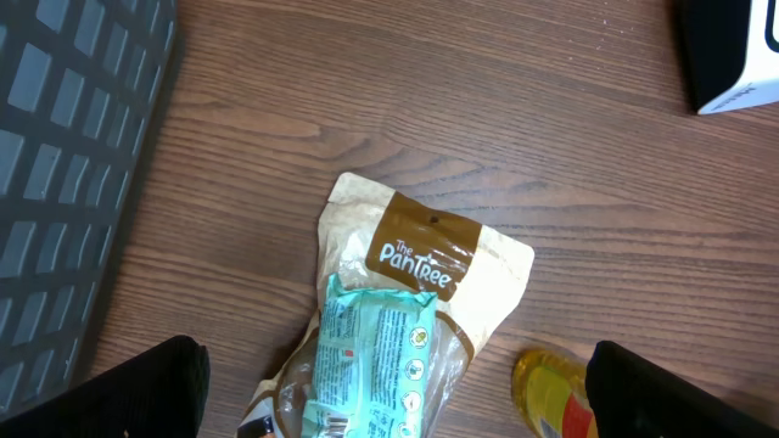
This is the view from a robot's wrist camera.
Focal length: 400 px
To end up at the mint-green packet, should the yellow bottle be nudged left or right?
Options: left | right
Answer:
left
The yellow bottle is fixed in place; which horizontal direction should the snack bag at (398, 245) be shifted to reach it?
Options: right | left
Answer:
right
Taking the mint-green packet as the starting point, is the snack bag at (398, 245) up or down in the frame?
Options: down | up
Answer:
up
Within the camera frame, is the snack bag at (398, 245) situated up or down from the yellow bottle?
Options: down | up
Answer:
up
